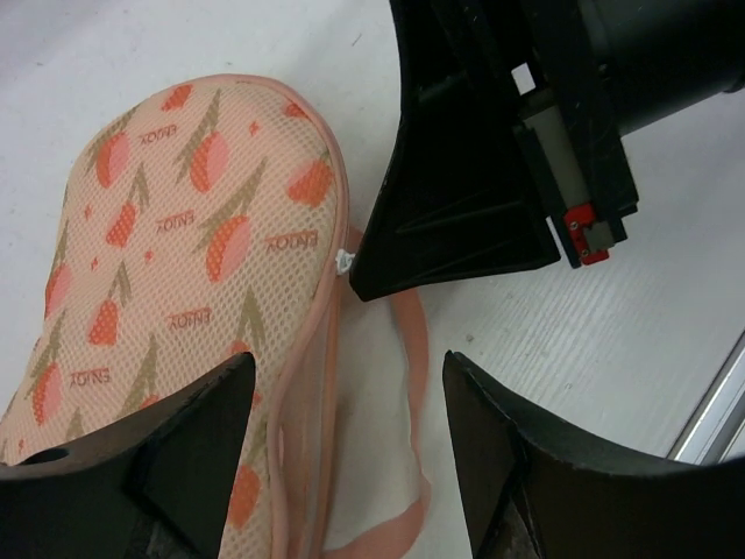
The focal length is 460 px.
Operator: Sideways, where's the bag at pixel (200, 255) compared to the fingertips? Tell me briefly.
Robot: Probably 7.0 cm left.
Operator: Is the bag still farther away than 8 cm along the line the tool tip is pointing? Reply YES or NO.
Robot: NO
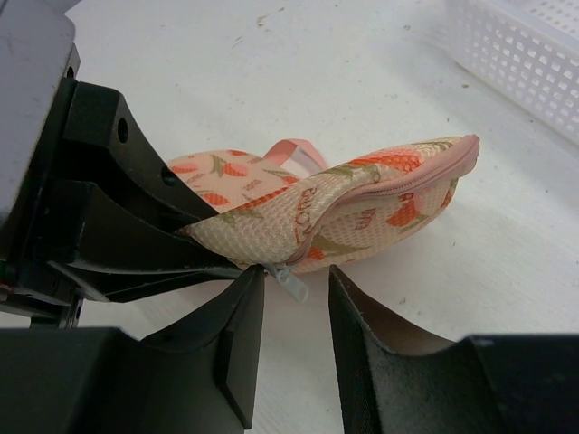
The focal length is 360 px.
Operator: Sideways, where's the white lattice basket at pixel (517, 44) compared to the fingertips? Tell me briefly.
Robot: Probably 17.3 cm right.
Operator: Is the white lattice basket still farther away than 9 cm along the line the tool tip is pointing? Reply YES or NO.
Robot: YES
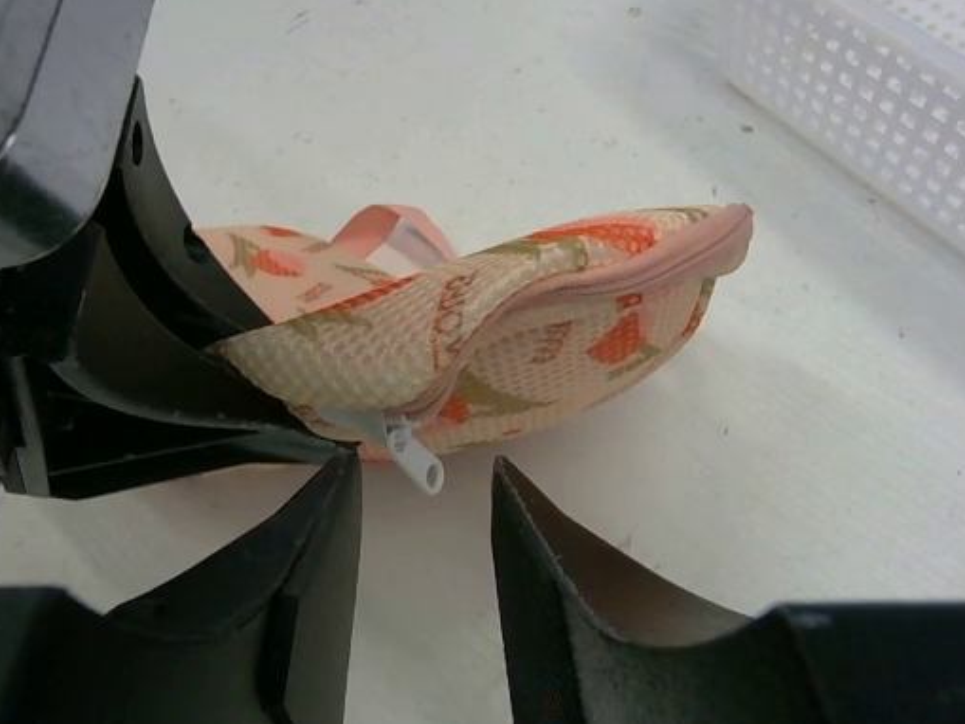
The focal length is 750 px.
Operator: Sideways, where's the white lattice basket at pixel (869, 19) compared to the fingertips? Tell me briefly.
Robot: Probably 16.4 cm right.
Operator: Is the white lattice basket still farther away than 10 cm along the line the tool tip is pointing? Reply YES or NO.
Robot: YES
